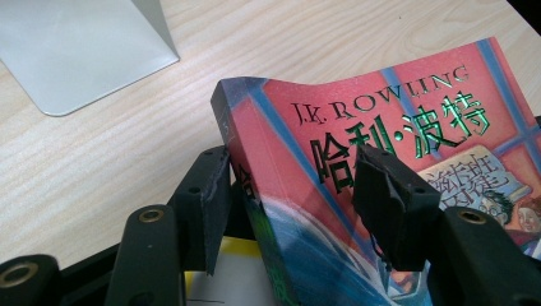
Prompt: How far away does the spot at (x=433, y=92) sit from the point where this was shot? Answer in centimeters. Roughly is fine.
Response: 15cm

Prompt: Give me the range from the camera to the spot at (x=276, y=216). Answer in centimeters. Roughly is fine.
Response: 8cm

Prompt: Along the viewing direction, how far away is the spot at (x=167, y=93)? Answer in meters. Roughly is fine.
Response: 0.18m

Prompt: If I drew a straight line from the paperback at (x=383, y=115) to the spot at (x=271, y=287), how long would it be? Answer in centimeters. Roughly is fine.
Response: 8cm

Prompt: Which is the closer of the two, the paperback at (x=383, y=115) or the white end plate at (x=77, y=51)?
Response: the paperback

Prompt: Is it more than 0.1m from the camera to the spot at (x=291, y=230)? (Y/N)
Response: N

